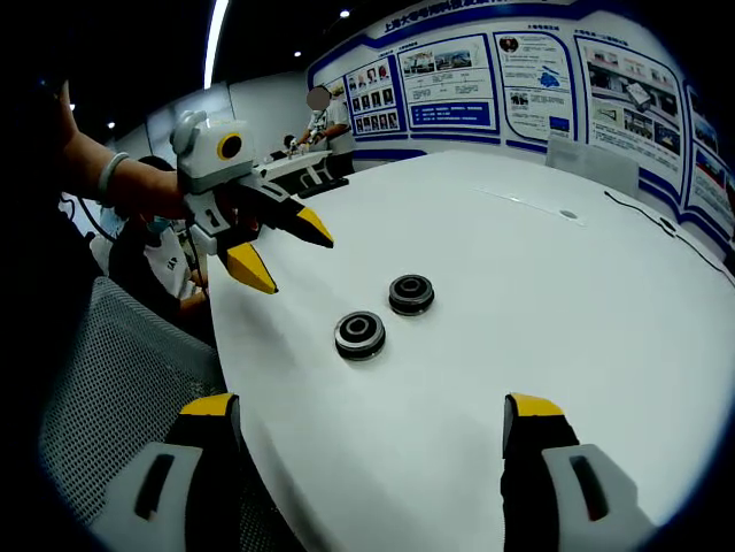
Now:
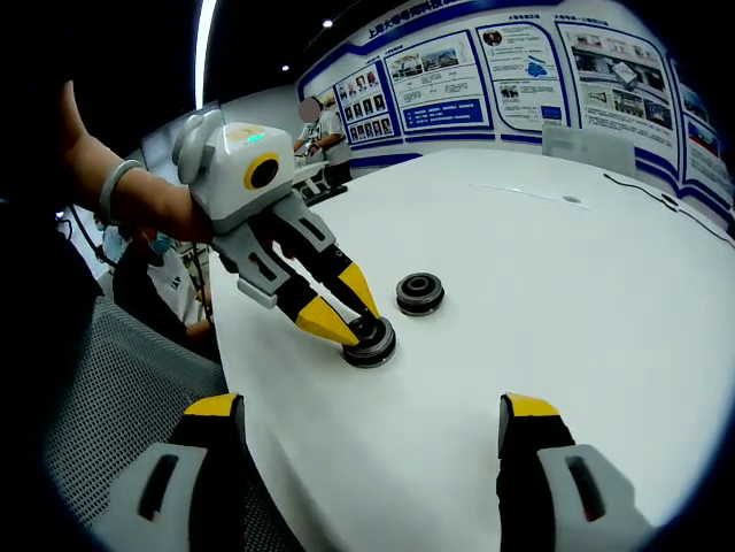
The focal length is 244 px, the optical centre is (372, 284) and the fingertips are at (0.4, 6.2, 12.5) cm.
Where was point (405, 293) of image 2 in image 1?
[398, 293]
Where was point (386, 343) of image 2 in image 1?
[376, 339]
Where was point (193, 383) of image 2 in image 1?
[189, 366]
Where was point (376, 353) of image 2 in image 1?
[366, 348]
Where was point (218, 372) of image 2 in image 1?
[213, 355]
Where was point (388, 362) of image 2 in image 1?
[378, 357]
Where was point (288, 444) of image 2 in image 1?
[279, 432]
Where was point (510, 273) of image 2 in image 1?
[500, 281]
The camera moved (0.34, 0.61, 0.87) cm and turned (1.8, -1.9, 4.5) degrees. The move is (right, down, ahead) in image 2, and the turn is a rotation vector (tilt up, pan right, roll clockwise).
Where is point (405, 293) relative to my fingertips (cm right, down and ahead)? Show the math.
In image 1: (398, 293)
Lens distortion: small
Without the rotation = (398, 293) rotated by (-1.8, 1.9, -4.5) degrees = (407, 298)
Parallax in y = 298 - 293 = 5 px, too small to triangulate
Depth by eye ~ 21.3 cm
Right of the camera = (x - centre x) * depth / focal length = (405 - 372) * 21.3 / 244 = 2.9 cm
Down from the camera = (y - centre y) * depth / focal length = (293 - 284) * 21.3 / 244 = 0.8 cm
Offset = (right, down, depth) - fingertips = (2.9, 0.8, 21.3) - (0.4, 6.2, 12.5) = (2.5, -5.4, 8.8) cm
Between the fingers? no
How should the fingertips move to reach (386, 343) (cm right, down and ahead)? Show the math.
In image 1: (376, 339)
Lens distortion: small
Without the rotation = (376, 339) rotated by (-1.8, 1.9, -4.5) degrees = (389, 346)
Parallax in x = 389 - 386 = 3 px, too small to triangulate
Depth by eye ~ 17.6 cm
Right of the camera ~ 1.1 cm
Down from the camera ~ 4.4 cm
Offset = (right, down, depth) - fingertips = (1.1, 4.4, 17.6) - (0.4, 6.2, 12.5) = (0.7, -1.8, 5.1) cm
Between the fingers? no
